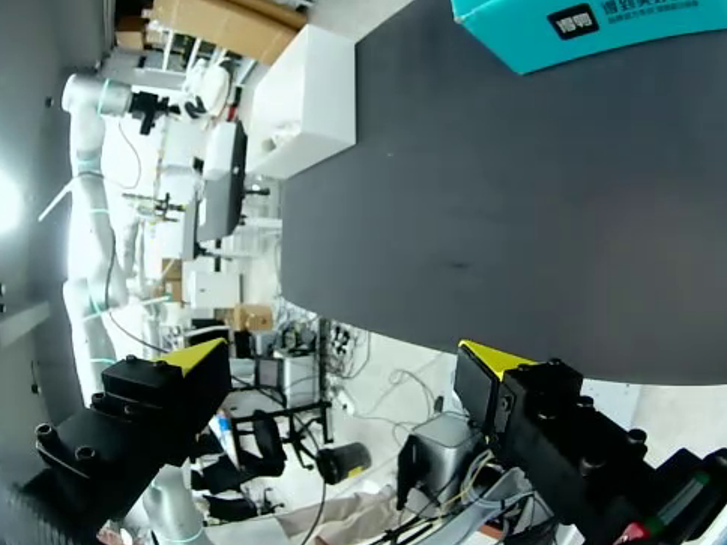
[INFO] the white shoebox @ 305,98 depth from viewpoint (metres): 0.58
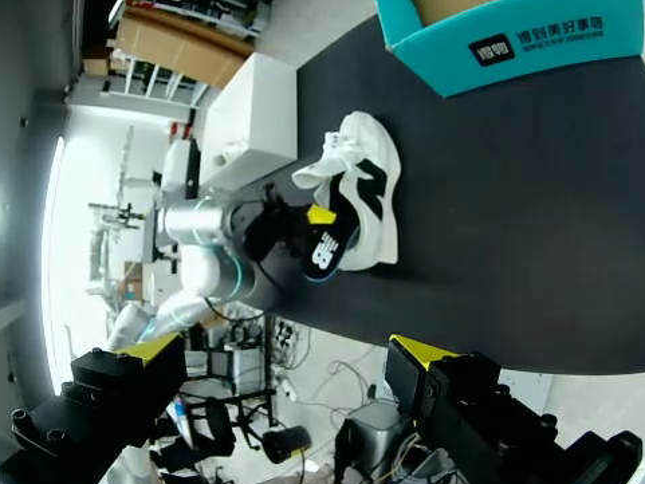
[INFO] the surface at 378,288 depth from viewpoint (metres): 0.50
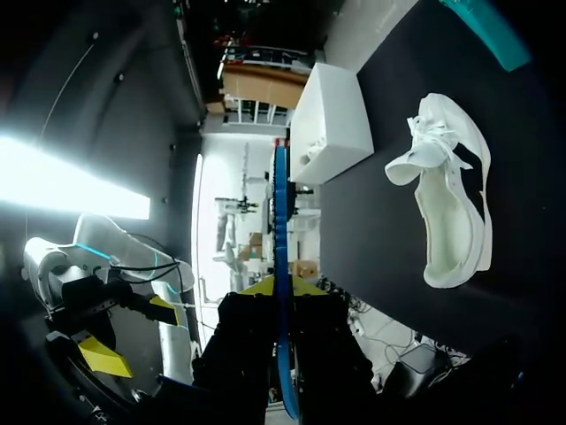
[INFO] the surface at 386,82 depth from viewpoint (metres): 0.34
